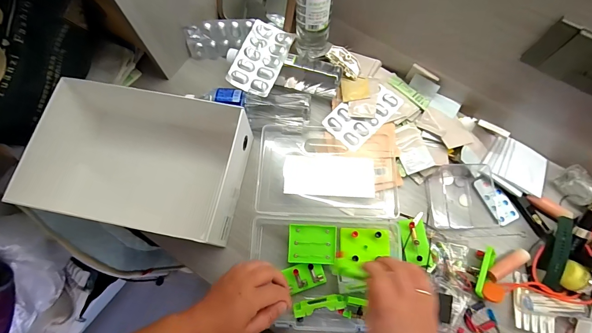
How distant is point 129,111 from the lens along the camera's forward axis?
0.540m

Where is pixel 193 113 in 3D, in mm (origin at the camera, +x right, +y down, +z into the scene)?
(-186, -95, 567)

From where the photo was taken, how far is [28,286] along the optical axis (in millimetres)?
681

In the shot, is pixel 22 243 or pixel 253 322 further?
pixel 22 243

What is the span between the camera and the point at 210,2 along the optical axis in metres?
0.600

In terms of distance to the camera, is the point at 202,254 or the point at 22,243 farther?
the point at 22,243

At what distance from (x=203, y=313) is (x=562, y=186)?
24.09 inches

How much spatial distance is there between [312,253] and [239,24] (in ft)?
1.397

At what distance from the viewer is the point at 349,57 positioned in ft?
1.915

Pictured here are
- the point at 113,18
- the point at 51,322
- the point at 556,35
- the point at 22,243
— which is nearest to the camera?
the point at 556,35

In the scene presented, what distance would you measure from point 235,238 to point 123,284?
93.1 centimetres

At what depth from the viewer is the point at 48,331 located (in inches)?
29.95

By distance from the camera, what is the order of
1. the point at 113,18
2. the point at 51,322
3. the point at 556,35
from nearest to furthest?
1. the point at 556,35
2. the point at 113,18
3. the point at 51,322

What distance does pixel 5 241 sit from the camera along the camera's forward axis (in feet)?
2.047

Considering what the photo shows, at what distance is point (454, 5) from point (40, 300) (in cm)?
103.3

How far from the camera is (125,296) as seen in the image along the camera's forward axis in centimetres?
119.7

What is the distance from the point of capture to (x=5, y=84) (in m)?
0.462

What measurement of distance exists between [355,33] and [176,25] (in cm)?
32.5

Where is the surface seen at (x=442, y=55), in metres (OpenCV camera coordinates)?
(0.251, -0.190, 0.534)

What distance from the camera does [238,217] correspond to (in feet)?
1.761

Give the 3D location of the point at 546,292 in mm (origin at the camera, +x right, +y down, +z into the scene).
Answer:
(379, 191, 474)

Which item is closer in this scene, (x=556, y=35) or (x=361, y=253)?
(x=556, y=35)

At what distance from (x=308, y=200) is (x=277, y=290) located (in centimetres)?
16.5
